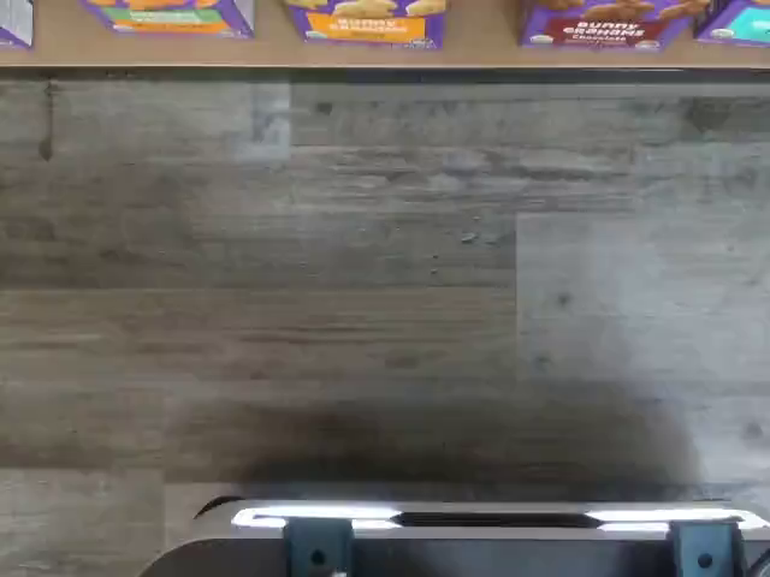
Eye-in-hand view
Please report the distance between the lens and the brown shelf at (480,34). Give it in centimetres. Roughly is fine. 72 centimeters
